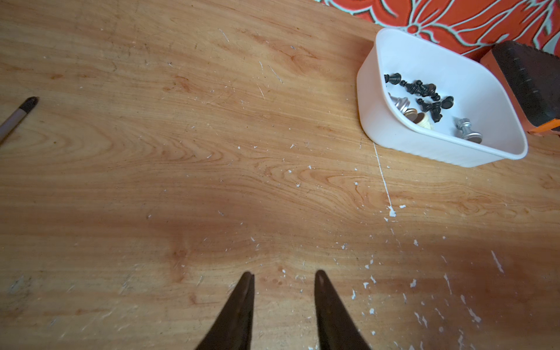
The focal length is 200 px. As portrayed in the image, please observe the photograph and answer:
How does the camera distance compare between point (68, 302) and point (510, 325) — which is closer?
point (68, 302)

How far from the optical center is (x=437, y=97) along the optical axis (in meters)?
0.352

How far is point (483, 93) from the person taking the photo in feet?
1.088

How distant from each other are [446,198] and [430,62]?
20.5cm

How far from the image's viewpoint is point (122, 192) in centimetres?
17.6

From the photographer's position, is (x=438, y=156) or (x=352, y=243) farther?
(x=438, y=156)

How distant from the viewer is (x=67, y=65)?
0.657 feet

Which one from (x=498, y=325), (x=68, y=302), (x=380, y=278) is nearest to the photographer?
(x=68, y=302)

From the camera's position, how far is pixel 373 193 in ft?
0.827

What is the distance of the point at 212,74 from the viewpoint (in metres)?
0.246

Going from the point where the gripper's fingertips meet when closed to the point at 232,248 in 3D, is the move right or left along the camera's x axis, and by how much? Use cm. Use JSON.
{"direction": "left", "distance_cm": 4.8}

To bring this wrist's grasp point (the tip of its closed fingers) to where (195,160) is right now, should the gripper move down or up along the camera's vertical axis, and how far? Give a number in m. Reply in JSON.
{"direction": "up", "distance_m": 0.059}

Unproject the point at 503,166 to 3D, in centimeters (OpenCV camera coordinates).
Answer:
(39.7, -0.4, 35.3)

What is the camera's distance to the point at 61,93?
19.0 cm

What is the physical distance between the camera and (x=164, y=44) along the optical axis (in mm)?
241

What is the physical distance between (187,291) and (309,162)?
171mm

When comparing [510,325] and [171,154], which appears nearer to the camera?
[171,154]

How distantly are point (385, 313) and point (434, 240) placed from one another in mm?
116

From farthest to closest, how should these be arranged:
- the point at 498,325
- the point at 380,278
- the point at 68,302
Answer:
the point at 498,325 → the point at 380,278 → the point at 68,302

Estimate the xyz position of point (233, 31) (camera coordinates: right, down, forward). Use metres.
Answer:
(-0.072, -0.185, 0.282)

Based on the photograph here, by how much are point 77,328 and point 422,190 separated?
0.379 meters

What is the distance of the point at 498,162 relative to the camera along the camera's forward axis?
354mm

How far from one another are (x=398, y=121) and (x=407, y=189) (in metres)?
0.098

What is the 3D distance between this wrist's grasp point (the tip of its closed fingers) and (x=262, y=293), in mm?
103

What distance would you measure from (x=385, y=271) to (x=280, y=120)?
0.206 meters

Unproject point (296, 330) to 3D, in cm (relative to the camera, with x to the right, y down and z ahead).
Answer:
(1.2, 13.6, 17.7)

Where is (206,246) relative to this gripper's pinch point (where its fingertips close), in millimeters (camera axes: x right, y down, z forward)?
(-70, 16, 84)
